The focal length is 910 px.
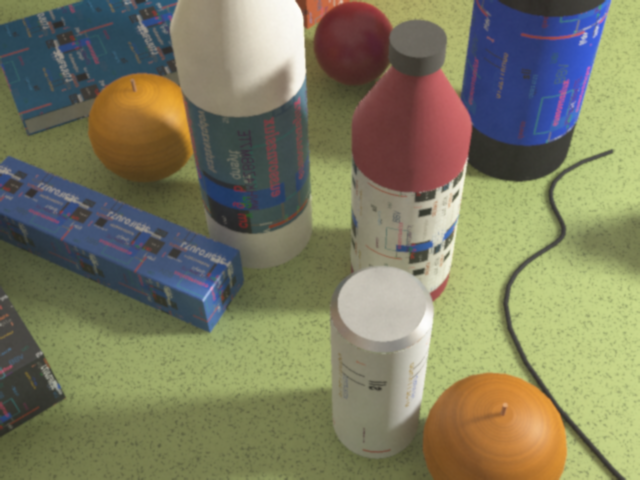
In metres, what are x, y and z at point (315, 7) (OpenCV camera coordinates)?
(-0.004, -0.201, 0.790)

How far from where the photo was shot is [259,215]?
0.60 meters

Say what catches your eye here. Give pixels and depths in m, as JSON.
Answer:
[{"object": "ball", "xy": [353, 43], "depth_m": 0.705}, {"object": "can", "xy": [378, 359], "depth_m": 0.457}]

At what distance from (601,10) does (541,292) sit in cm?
19.0

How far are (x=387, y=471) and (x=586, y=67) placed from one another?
0.980 feet

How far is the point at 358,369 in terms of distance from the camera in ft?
1.54

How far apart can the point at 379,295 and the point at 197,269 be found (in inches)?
6.72

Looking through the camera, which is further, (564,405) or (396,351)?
(564,405)

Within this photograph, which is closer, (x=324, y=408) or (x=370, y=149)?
(x=370, y=149)

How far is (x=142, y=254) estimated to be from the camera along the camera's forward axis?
0.61 m

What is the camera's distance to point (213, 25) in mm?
487

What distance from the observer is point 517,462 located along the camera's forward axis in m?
0.48

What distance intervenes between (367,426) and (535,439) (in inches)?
3.68

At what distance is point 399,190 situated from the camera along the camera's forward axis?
0.52 meters

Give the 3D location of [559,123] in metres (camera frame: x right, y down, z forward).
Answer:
(0.170, -0.082, 0.646)

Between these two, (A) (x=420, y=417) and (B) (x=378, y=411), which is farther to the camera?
(A) (x=420, y=417)

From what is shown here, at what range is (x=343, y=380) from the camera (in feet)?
1.62

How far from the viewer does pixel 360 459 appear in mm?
556
